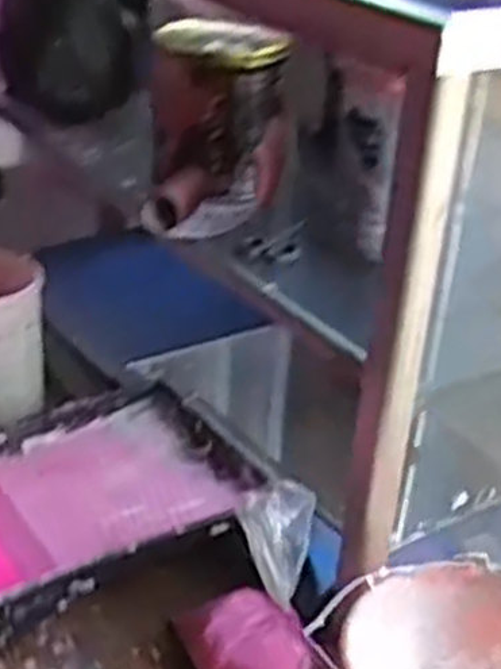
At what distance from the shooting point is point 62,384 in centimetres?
145.8

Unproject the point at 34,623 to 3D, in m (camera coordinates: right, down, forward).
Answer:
(-0.211, 0.281, 1.016)

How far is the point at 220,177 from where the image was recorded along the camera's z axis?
4.015 ft

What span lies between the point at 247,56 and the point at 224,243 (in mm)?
240

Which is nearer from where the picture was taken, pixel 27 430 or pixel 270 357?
pixel 27 430

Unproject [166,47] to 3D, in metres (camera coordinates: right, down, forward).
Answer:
(-0.095, -0.318, 1.260)

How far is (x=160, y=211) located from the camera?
116.1 cm

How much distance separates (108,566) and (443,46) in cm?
58.6

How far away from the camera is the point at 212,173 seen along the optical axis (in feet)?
4.015

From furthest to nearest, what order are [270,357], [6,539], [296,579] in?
[270,357] → [6,539] → [296,579]

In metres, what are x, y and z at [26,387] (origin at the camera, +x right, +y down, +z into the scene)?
(-0.286, 0.067, 1.366)

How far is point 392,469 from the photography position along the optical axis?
2.923 feet

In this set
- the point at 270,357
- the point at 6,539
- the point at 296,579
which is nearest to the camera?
the point at 296,579

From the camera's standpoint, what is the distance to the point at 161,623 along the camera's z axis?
3.546ft

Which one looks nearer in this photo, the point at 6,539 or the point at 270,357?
the point at 6,539

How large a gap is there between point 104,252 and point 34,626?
0.882m

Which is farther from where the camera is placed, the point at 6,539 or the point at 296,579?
the point at 6,539

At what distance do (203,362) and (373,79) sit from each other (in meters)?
1.012

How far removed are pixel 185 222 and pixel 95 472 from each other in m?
0.324

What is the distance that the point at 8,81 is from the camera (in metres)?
1.534

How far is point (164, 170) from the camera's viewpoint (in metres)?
1.271

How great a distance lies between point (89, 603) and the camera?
3.591 feet

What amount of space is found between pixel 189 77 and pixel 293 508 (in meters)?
0.476
